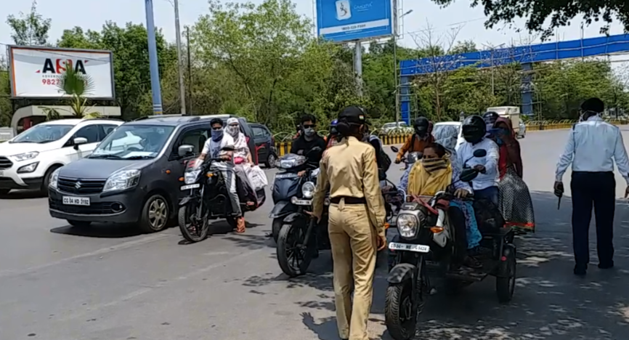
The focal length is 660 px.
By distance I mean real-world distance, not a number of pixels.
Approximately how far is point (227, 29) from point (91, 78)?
26.8 feet

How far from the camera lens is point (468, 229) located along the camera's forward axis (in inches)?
231

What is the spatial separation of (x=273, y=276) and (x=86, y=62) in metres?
30.9

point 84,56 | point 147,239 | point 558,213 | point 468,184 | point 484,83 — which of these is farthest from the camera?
point 484,83

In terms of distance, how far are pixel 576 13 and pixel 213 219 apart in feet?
21.0

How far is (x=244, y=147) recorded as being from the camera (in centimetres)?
1003

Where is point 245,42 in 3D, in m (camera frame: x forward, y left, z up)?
(38.37, 4.00, 7.43)

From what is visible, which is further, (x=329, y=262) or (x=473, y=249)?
(x=329, y=262)

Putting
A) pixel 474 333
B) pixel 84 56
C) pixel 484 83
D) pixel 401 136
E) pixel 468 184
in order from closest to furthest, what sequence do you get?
pixel 474 333, pixel 468 184, pixel 84 56, pixel 401 136, pixel 484 83

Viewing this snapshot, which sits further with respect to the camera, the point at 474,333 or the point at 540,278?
the point at 540,278

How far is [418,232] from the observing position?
509cm

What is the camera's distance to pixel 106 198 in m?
9.52

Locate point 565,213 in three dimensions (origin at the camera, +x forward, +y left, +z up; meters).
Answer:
(11.38, -4.36, -0.76)

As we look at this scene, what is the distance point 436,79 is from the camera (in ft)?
157

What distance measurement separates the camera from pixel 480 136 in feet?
22.2

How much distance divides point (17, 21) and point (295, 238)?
205 feet

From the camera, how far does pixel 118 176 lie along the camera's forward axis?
9.66 meters

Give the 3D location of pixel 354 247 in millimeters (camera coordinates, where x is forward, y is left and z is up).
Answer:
(4689, -288, -553)

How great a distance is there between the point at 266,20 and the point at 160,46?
2210 cm

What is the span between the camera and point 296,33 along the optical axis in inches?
1550

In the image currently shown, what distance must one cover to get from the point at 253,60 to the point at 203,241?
30.3 metres

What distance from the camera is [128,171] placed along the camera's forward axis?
9.75 meters

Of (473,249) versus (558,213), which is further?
(558,213)
